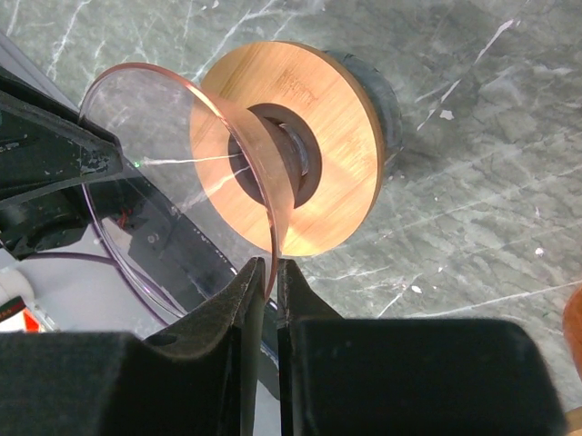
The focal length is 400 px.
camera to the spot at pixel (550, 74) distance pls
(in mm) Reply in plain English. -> The camera is separated from the spot at pixel (550, 74) by 227 millimeters.
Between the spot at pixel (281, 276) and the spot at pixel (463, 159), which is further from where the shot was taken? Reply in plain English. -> For the spot at pixel (463, 159) versus the spot at pixel (281, 276), the deeper object is the spot at pixel (463, 159).
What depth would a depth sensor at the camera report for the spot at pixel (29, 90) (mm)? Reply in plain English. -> Seen from the camera, the spot at pixel (29, 90) lies at a depth of 167 millimeters.
